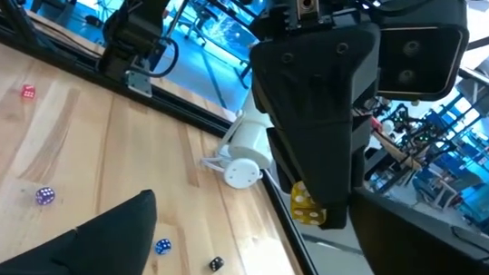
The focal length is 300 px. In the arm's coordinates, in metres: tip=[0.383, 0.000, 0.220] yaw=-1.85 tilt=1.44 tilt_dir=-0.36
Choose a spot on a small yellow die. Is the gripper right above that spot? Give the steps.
Small yellow die: at (308, 212)
Where the gripper would land: below the image
Error right in the image ≈ 0.021 m
Error up in the image ≈ 0.007 m
Image right, in the arm's axes = (cos(yaw), sin(yaw)) = (cos(-1.85), sin(-1.85)) = (-0.276, -0.961)
Image up, in the arm's axes = (-sin(yaw), cos(yaw)) = (0.961, -0.276)
Move = error right · image right + error up · image up = 0.021 · (-0.276, -0.961) + 0.007 · (0.961, -0.276) = (0.001, -0.022) m
Goal = tip + move = (0.383, 0.000) + (0.001, -0.022) = (0.384, -0.022) m
Distance to move = √(0.001² + (-0.022)²) = 0.022 m
Lined up (within 0.02 m)? 0.022 ≥ 0.02, so no
